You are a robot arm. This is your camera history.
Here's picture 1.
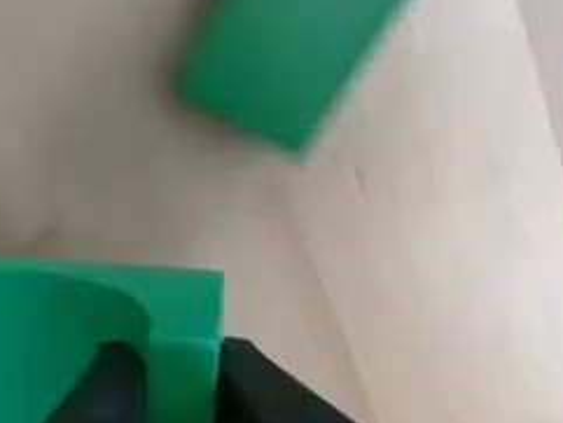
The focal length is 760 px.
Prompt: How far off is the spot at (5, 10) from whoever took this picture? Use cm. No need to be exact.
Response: About 12 cm.

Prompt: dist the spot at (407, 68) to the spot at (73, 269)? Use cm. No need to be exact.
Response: About 7 cm.

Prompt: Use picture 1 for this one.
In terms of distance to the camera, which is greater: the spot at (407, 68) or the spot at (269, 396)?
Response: The spot at (407, 68).

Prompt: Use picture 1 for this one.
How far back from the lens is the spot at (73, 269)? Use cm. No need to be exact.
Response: About 11 cm.

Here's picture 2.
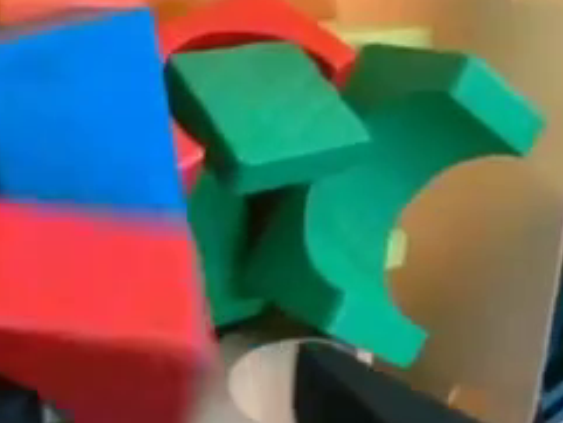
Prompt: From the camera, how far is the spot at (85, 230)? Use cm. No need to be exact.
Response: About 9 cm.

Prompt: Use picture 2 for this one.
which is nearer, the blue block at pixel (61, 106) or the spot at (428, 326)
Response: The blue block at pixel (61, 106).

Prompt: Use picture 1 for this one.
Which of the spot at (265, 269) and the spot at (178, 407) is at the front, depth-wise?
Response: The spot at (178, 407).

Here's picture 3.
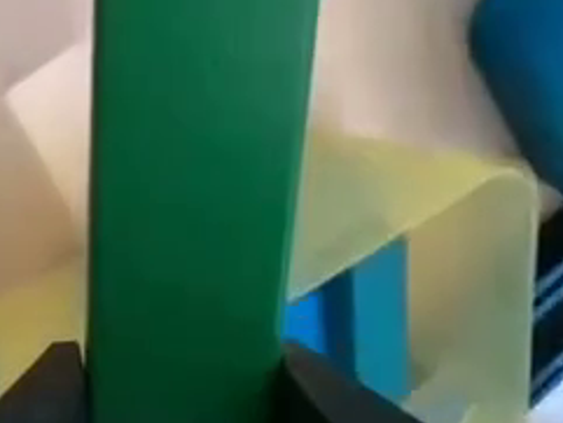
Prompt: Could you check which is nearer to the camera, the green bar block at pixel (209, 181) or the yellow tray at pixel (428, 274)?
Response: The green bar block.

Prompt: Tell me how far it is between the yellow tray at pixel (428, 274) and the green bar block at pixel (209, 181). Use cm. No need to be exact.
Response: About 19 cm.

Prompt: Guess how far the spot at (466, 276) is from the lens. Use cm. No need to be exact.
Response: About 25 cm.

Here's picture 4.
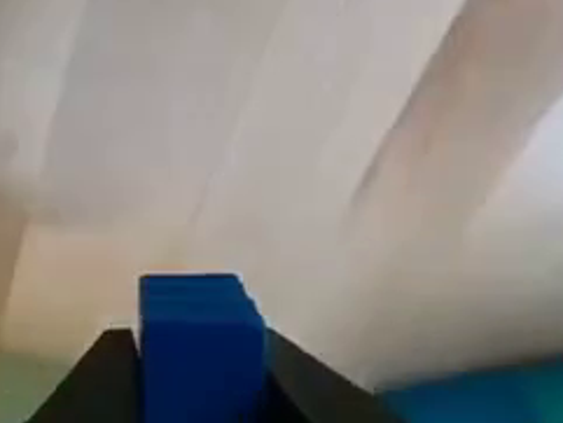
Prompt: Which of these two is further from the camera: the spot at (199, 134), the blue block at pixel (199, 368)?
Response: The spot at (199, 134).

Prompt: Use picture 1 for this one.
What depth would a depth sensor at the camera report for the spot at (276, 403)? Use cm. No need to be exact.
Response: About 8 cm.

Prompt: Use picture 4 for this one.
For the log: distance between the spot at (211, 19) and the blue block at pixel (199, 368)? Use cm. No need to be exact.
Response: About 11 cm.

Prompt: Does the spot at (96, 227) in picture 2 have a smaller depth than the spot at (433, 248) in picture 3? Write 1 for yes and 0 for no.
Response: 1

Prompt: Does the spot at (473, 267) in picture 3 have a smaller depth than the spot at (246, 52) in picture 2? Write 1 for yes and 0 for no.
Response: 0

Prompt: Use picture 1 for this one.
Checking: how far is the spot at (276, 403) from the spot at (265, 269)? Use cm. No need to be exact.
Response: About 6 cm.

